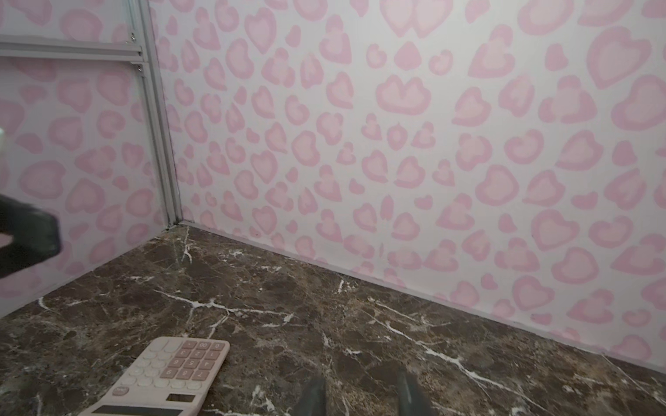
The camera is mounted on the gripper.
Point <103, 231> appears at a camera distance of 73.6 centimeters.
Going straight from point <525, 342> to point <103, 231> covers 92.2 centimeters.
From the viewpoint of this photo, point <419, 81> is 50.4 centimeters away.
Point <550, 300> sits 52.9 centimeters from the camera.
